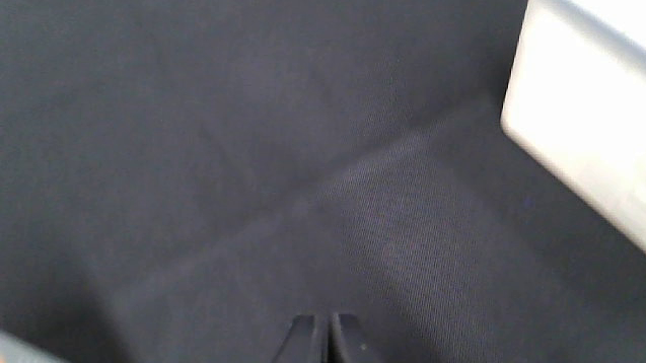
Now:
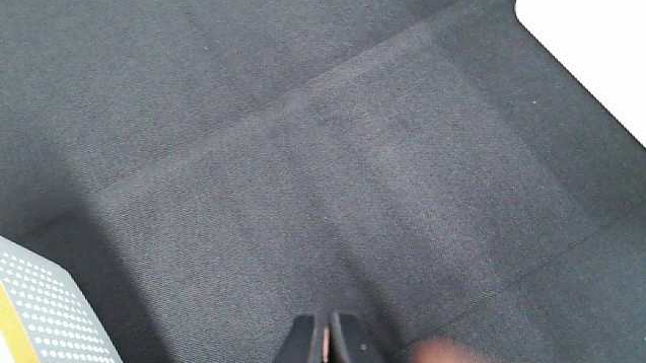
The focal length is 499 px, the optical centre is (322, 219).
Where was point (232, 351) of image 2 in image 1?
out of view
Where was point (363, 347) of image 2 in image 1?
on the gripper
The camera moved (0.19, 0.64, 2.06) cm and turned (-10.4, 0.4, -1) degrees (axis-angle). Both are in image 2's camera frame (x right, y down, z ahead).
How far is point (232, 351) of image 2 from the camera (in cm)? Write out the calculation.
Match in image 1: out of view, so can't triangulate
Depth by eye ~ 46.5 cm
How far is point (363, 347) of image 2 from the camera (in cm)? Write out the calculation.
Match in image 1: it moves with the camera, so can't triangulate
Depth by eye ~ 9.9 cm
